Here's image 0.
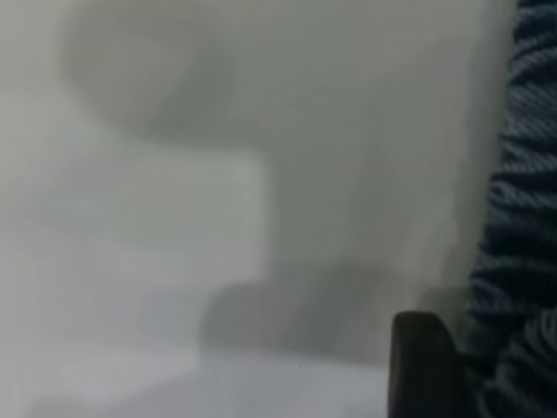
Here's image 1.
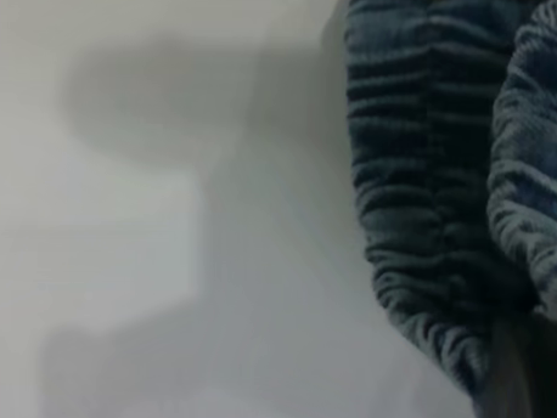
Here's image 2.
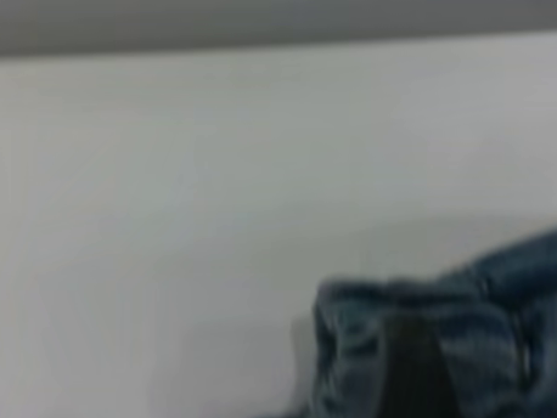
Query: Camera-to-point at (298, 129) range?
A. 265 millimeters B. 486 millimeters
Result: A
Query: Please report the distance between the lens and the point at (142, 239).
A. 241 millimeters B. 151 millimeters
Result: A
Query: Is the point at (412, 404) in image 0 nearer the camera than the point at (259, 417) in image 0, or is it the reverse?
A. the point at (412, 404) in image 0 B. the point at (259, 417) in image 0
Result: A
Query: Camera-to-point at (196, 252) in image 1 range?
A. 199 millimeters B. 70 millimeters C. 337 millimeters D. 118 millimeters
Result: A
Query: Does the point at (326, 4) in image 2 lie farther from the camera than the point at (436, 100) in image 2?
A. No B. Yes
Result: B
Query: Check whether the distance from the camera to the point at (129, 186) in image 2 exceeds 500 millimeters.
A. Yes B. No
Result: B
